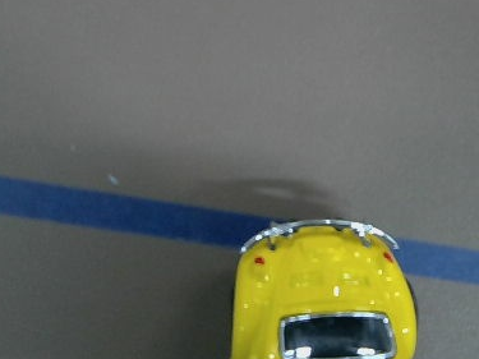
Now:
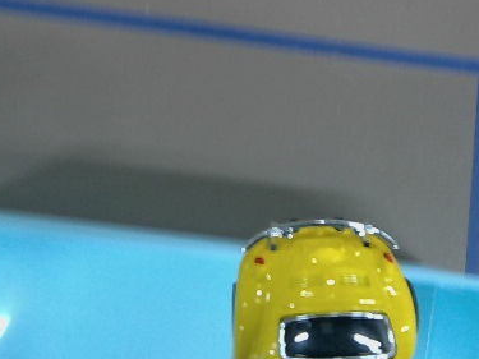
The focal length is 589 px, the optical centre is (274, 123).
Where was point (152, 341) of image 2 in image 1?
out of view
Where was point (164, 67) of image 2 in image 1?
out of view
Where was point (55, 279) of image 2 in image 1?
out of view
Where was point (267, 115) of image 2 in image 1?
out of view
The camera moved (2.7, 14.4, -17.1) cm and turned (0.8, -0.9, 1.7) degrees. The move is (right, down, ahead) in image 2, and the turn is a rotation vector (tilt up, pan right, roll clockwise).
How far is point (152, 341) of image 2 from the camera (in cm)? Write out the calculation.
Same point in image 1: out of view, so can't triangulate
Depth by eye ≈ 34.5 cm
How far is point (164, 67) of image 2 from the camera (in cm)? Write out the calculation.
Same point in image 1: out of view, so can't triangulate
Depth by eye ≈ 36.0 cm
